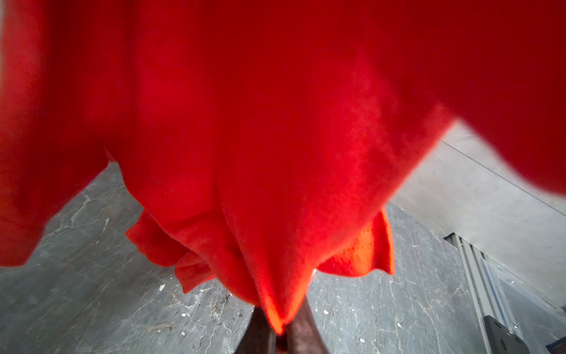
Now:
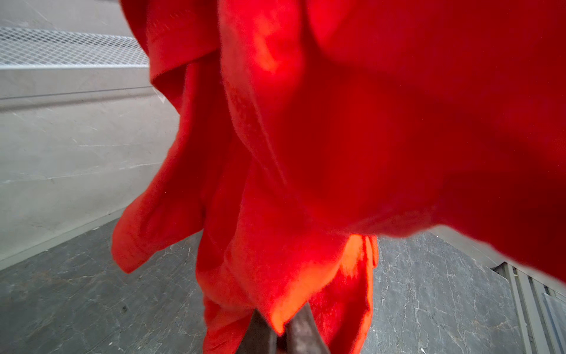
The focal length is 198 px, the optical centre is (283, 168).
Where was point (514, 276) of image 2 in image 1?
[461, 245]
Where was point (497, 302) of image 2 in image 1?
[452, 269]
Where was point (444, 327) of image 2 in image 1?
[415, 298]
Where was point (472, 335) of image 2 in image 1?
[437, 303]
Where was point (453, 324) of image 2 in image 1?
[422, 294]
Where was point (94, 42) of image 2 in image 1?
out of view
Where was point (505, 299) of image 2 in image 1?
[457, 266]
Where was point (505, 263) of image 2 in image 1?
[453, 233]
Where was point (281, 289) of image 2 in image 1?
moved
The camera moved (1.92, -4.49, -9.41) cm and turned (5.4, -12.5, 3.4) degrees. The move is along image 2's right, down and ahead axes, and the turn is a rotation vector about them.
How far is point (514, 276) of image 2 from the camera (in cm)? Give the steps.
Match in image 1: (461, 245)
Lens distortion: small, but non-square pixels can throw off triangulation
Estimated depth ≈ 48.7 cm
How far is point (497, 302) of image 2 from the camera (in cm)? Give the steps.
Match in image 1: (452, 269)
Lens distortion: small, but non-square pixels can throw off triangulation
Estimated depth ≈ 42.3 cm
